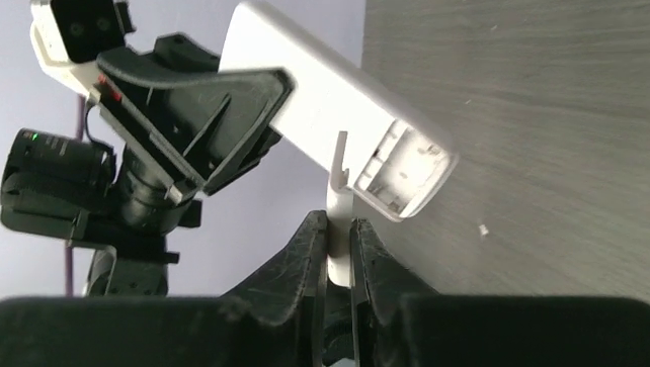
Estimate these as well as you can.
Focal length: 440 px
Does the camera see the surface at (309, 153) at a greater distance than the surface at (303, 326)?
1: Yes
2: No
1
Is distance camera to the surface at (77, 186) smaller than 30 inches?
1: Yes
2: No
1
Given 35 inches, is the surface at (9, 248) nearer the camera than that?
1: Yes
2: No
1
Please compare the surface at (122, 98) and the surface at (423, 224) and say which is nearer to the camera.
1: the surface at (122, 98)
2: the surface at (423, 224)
1
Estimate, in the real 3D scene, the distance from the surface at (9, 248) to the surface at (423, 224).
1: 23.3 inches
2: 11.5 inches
1
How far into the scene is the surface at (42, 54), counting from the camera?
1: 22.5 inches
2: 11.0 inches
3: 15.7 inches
2
